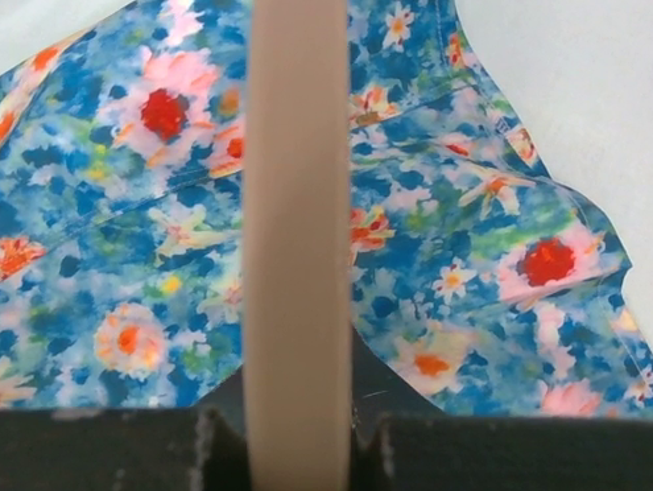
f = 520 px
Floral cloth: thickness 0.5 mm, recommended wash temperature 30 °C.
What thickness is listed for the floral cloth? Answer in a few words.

0.5 mm

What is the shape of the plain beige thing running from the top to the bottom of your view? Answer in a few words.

A long, straight bar

How far off is the spot at x=63, y=247 from point x=640, y=375? Give it in mm.

295 mm.

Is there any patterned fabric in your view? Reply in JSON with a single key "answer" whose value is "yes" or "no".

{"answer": "yes"}

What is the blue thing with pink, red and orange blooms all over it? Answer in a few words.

A piece of floral fabric

In the actual world, point x=422, y=97 is how far from point x=462, y=327? Give it in mm.

127 mm.

Can you tell how far the spot at x=63, y=247 is from the camera? Give it in mm.

259 mm.

